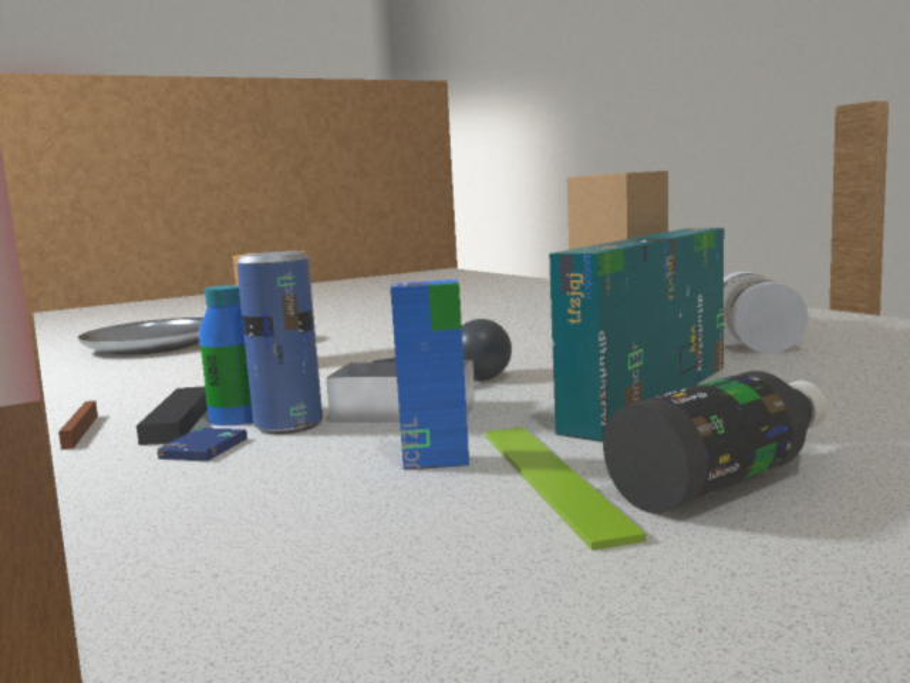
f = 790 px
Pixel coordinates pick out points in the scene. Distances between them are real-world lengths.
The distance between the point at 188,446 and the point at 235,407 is 3.0 inches.
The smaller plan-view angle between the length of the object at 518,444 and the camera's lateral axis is 77°.
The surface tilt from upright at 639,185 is 0°.
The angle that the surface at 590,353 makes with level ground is 90°.
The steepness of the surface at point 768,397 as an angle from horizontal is 43°.
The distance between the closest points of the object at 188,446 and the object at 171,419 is 0.3 inches.
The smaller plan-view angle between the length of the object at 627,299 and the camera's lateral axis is 53°.
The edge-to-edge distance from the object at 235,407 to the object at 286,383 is 0.3 inches.
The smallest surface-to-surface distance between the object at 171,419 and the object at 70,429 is 1.9 inches.
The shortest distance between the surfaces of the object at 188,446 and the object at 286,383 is 0.5 inches.
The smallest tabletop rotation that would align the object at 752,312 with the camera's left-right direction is 84°.
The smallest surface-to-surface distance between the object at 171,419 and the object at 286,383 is 2.0 inches.
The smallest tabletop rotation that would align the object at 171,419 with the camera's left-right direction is 85°.
